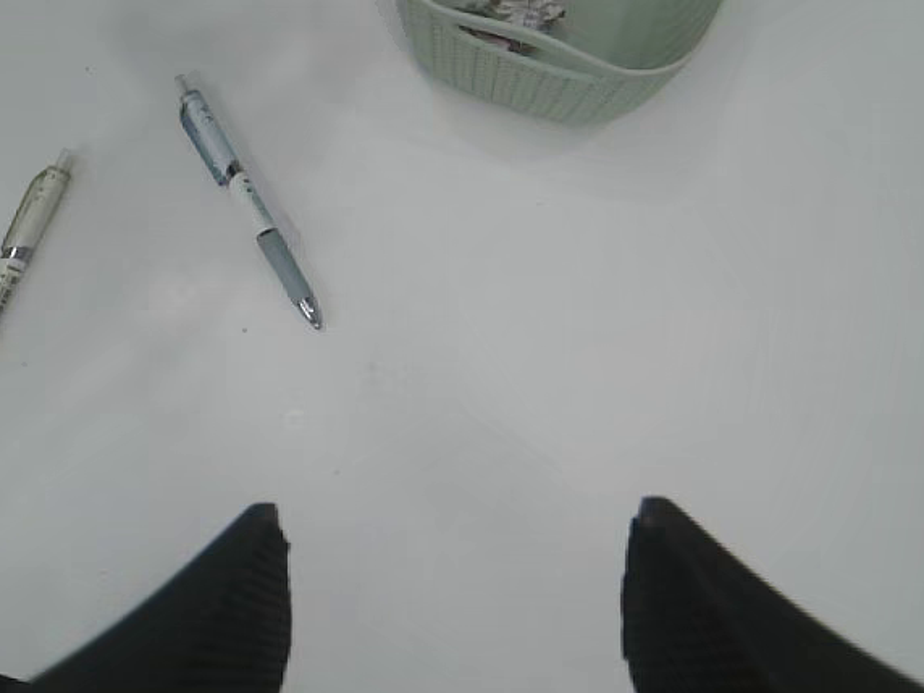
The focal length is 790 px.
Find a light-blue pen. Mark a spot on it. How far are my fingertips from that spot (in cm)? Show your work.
Where the fingertips would meet: at (454, 523), depth ≈ 12.1 cm
Light-blue pen: at (202, 128), depth ≈ 41.0 cm
Ahead = object depth - fingertip depth = 41.0 - 12.1 = 28.9 cm
Right of the fingertips ≈ -13.2 cm
Down from the fingertips ≈ -14.3 cm
Total distance = √(ahead² + right² + down²) = √(28.9² + (-13.2)² + (-14.3)²) = 34.8 cm
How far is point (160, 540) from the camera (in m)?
0.390
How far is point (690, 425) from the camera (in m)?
0.418
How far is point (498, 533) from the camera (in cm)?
40.3
